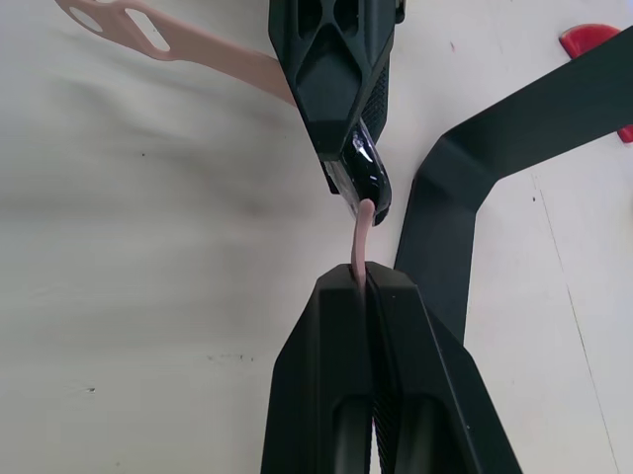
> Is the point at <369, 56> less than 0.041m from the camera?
Nope.
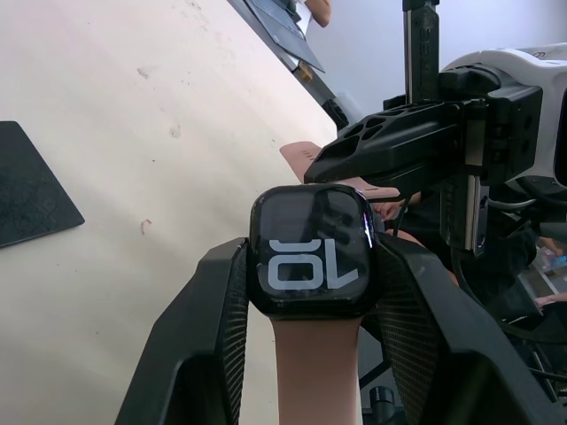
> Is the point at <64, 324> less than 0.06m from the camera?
Nope.
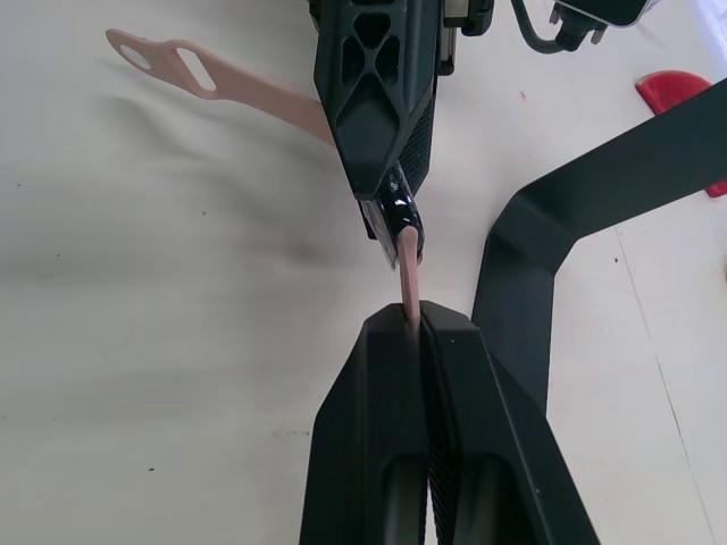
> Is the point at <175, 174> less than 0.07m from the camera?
Nope.
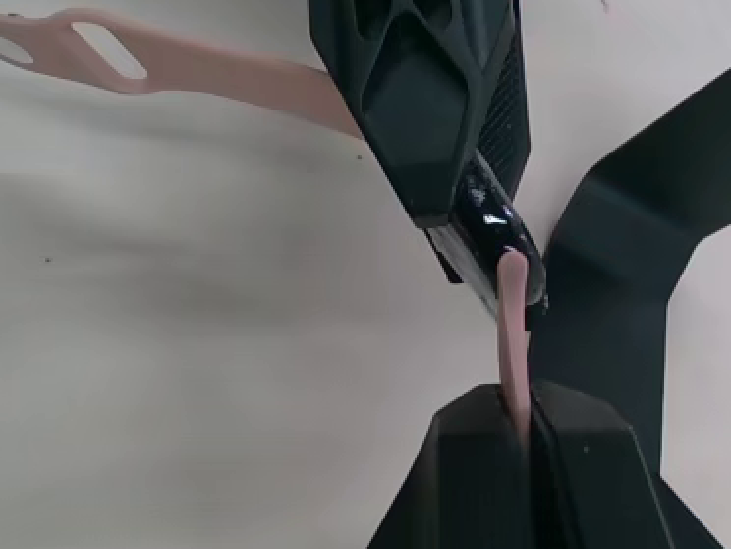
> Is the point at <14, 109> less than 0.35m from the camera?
Yep.
